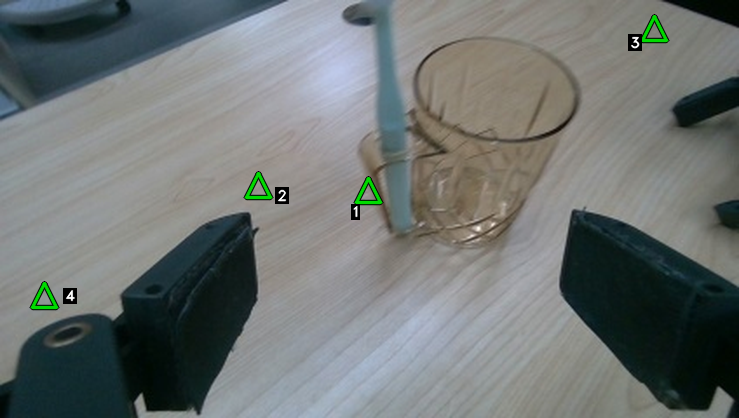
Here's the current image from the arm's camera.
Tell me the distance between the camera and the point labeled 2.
280mm
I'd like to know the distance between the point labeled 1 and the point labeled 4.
218mm
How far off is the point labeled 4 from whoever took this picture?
236mm
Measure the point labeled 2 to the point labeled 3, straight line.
412mm
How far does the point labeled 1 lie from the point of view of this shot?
273mm
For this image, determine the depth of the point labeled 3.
375mm
